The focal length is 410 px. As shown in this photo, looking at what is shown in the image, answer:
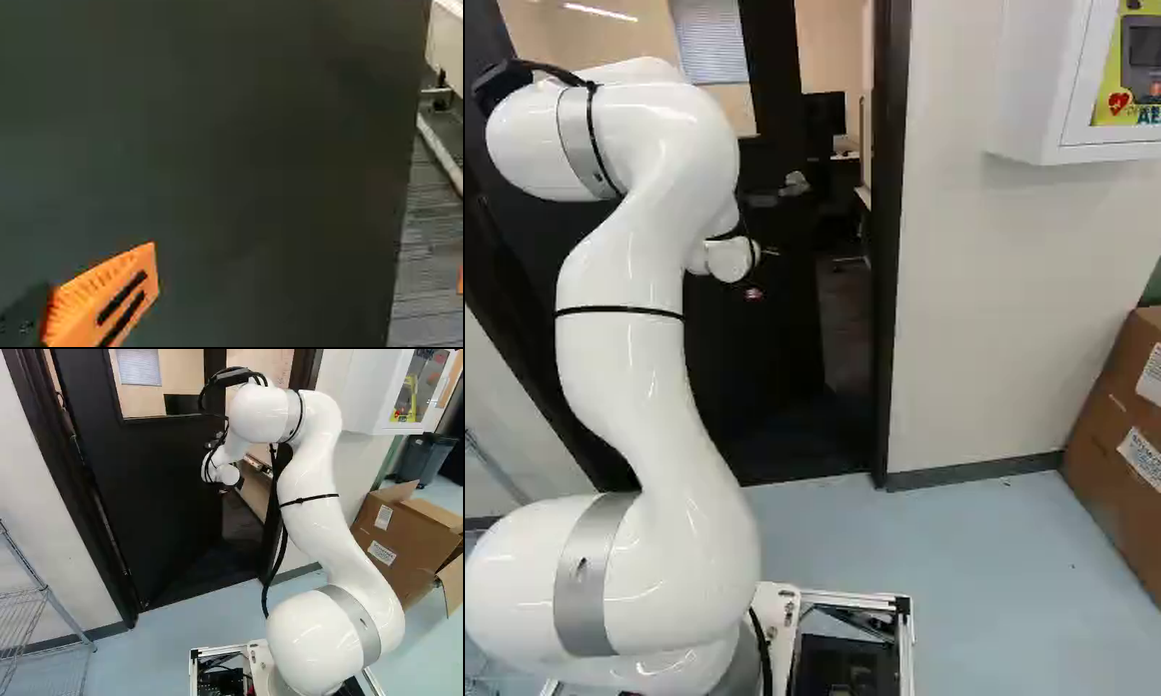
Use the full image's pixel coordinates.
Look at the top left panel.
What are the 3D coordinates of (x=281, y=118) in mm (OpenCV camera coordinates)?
(44, -48, 358)

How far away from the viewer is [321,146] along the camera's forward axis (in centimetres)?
40.6

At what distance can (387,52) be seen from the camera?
15.90 inches

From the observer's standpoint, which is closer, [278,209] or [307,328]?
[278,209]

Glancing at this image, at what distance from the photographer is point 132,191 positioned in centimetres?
30.4

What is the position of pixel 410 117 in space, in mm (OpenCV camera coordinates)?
(219, -70, 482)

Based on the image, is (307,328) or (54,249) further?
(307,328)

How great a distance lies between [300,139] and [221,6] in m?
0.15

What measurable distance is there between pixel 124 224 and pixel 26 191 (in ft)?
0.23

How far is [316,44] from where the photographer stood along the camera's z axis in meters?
0.34

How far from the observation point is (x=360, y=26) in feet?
1.20

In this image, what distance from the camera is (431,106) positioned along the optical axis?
6.284ft

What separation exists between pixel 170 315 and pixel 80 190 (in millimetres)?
156

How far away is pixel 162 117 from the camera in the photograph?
29.3 cm

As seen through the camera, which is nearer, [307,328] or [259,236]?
[259,236]

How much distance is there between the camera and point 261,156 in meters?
0.36

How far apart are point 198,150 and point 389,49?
0.757ft
